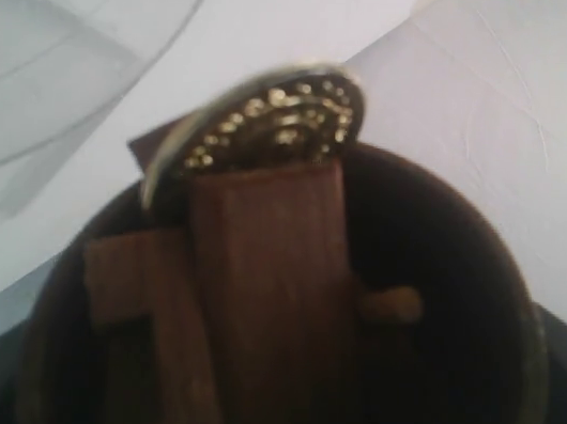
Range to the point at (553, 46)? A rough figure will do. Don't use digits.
One hundred eight centimetres.
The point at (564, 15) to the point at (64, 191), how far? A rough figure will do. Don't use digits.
One hundred thirteen centimetres.
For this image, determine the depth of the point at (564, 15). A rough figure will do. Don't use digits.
One hundred thirteen centimetres.
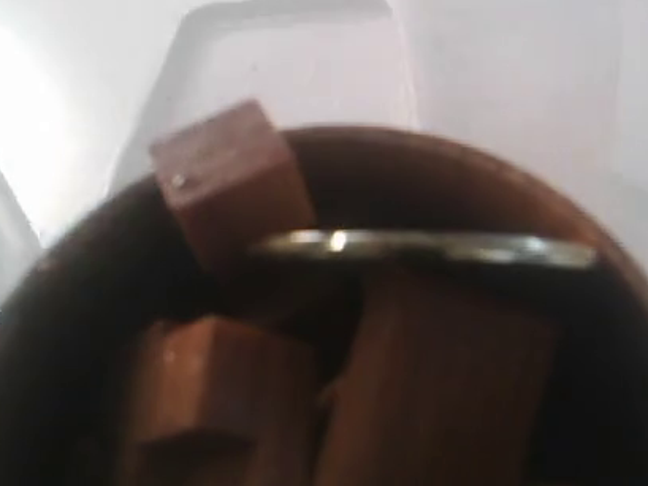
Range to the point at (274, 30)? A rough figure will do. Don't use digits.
Fifty-eight centimetres.
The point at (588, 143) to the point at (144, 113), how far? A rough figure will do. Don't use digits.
Thirty centimetres.
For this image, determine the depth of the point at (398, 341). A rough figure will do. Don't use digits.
Seven centimetres.
